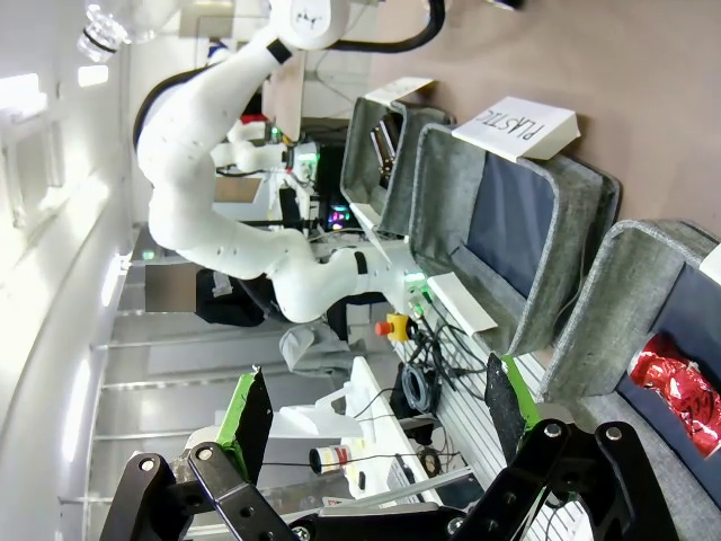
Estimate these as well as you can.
depth offset the surface at [157, 324] relative to the surface at [572, 67] - 3.4 m
range to the surface at [490, 348] - 0.5 m
the surface at [89, 99] depth estimate - 3.4 m
camera-to-surface at [579, 23] distance - 0.4 m
